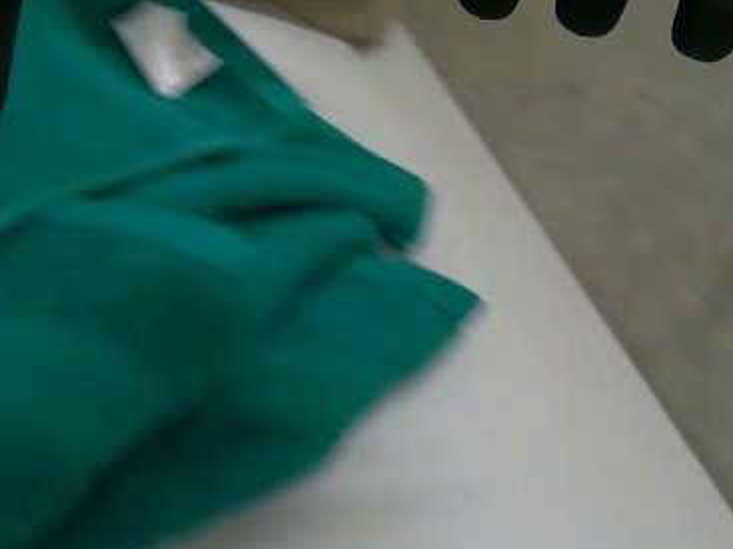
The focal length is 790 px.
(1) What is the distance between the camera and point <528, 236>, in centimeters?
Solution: Around 70.4 centimeters.
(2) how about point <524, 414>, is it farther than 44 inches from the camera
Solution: no
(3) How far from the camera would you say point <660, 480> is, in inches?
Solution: 21.4 inches.
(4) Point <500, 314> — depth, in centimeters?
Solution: Estimated at 53.5 centimeters.
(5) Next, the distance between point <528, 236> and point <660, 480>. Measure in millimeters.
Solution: That's roughly 245 millimeters.
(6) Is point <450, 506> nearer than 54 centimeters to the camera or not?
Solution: yes
